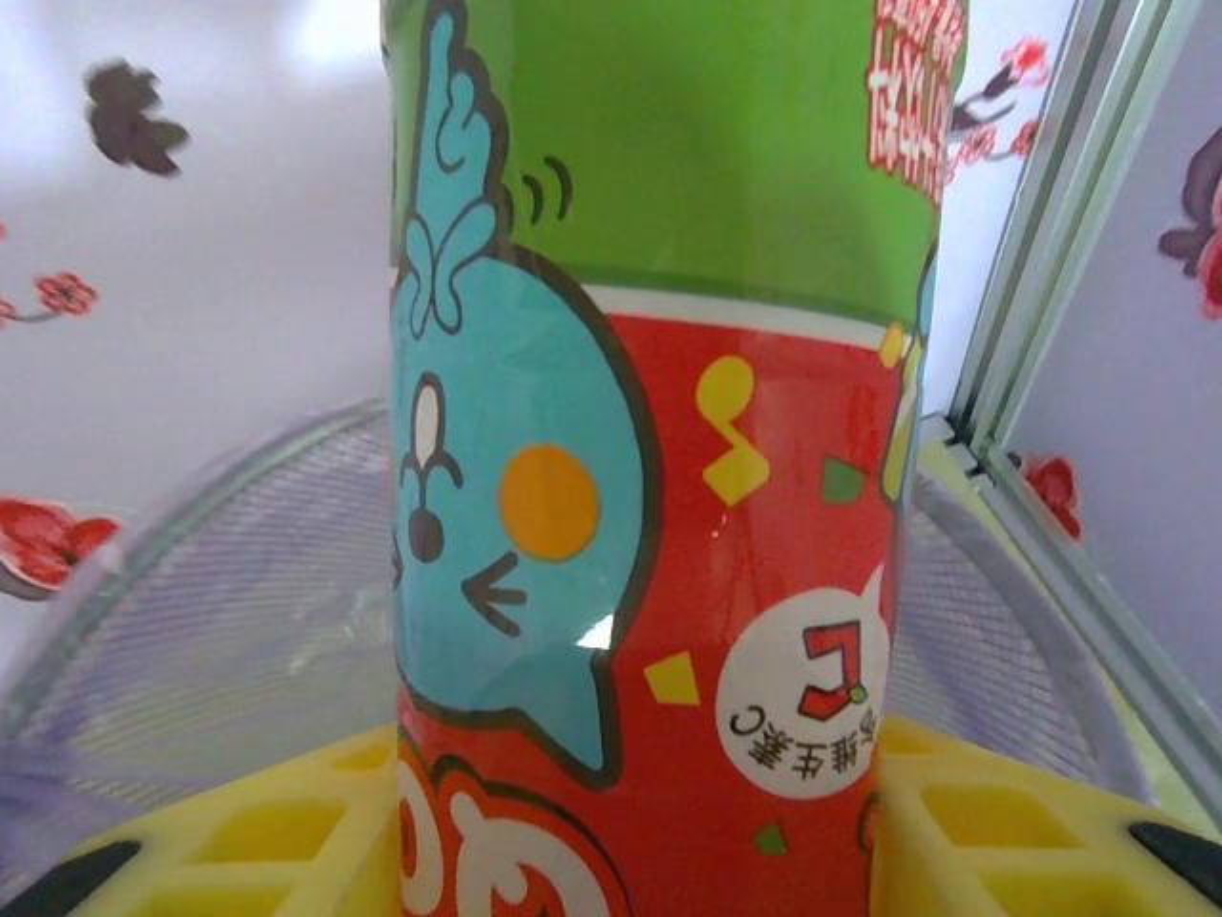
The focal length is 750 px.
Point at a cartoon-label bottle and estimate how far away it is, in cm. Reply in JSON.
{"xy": [669, 205], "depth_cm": 5.8}
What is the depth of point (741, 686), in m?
0.060
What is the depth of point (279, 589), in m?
0.241
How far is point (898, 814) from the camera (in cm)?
6.5
